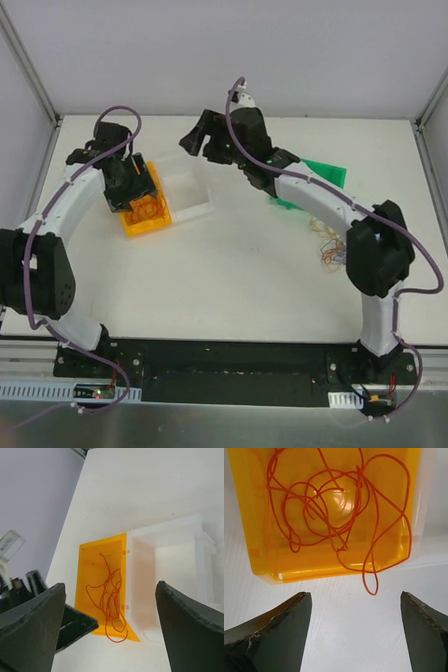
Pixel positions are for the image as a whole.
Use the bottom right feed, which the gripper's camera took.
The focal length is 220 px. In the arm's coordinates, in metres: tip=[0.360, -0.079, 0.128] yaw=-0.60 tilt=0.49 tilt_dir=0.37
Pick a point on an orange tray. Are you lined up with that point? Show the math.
Orange tray: at (250, 523)
Spot straight below the gripper: (333, 553)
Gap right in the image ≈ -0.062 m
Gap up in the image ≈ 0.048 m
Image right, in the arm's axes = (cos(yaw), sin(yaw)) = (cos(-0.60), sin(-0.60)) = (0.825, -0.565)
Image up, in the arm's axes = (-sin(yaw), cos(yaw)) = (0.565, 0.825)
Move = gap right * image right + gap up * image up = -0.062 * (0.825, -0.565) + 0.048 * (0.565, 0.825) = (-0.024, 0.075) m
Goal = tip + move = (0.360, -0.079) + (-0.024, 0.075) = (0.336, -0.004) m
Length of the move = sqrt((-0.024)^2 + 0.075^2) = 0.079 m
Lined up (within 0.02 m)? 0.079 >= 0.02, so no
